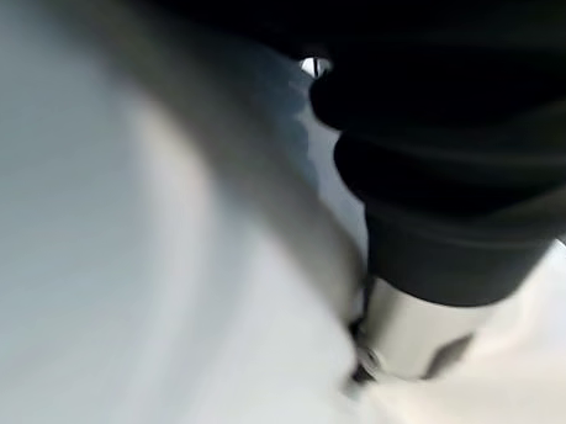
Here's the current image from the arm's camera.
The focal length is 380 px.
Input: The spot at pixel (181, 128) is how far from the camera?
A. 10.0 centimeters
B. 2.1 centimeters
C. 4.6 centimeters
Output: A. 10.0 centimeters
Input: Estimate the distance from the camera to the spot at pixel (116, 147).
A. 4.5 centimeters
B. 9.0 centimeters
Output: B. 9.0 centimeters
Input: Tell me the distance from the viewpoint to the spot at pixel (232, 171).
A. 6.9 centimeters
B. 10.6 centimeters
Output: B. 10.6 centimeters
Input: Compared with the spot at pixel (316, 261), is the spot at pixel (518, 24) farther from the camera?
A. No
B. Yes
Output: A. No
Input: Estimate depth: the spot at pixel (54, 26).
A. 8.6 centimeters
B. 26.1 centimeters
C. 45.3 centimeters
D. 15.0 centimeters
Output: A. 8.6 centimeters
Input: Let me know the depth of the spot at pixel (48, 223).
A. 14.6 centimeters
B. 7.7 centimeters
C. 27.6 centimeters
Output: B. 7.7 centimeters
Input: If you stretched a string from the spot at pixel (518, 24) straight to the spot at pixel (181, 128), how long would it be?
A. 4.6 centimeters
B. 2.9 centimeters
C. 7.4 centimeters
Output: C. 7.4 centimeters
